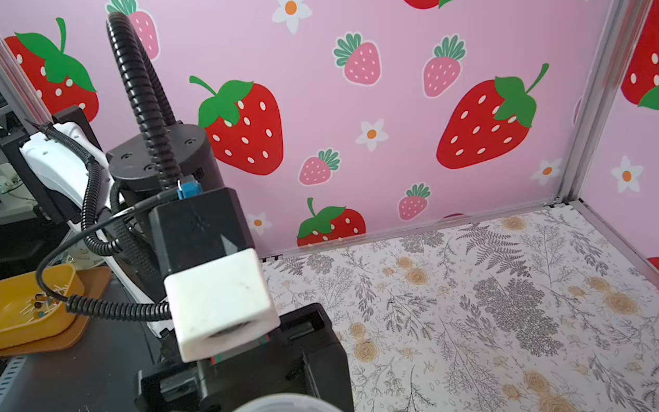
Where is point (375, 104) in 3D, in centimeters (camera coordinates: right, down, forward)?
(8.0, -17.4, 69.5)

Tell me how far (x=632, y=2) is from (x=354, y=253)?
58.6 cm

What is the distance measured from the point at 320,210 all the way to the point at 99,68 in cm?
50.2

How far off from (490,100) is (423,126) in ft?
0.410

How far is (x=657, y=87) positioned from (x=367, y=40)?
0.458 metres

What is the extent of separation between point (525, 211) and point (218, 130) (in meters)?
0.662

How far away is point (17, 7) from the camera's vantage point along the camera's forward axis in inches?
20.75

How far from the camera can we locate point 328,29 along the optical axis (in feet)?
2.012

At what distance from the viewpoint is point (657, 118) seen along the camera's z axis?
0.644m

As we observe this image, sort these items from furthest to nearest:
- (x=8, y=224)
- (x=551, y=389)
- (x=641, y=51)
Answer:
1. (x=8, y=224)
2. (x=641, y=51)
3. (x=551, y=389)

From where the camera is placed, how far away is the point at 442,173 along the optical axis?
2.627 ft

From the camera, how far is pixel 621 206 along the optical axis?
73.1 centimetres

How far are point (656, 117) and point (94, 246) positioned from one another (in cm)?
82.0

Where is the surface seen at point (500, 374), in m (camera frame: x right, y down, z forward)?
(0.250, 0.237, 0.539)

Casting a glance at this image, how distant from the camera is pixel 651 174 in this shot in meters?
0.664

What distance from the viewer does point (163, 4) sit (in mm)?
556

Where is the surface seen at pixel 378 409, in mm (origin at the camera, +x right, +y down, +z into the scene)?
(71, 286, 514)

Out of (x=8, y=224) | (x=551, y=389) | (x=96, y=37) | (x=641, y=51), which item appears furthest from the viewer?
(x=8, y=224)

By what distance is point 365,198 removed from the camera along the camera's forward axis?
812 millimetres

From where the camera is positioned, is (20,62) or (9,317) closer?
(20,62)

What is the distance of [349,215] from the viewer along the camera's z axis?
2.728ft

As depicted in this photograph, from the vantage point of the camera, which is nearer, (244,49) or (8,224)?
(244,49)

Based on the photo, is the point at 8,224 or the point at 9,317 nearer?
the point at 9,317
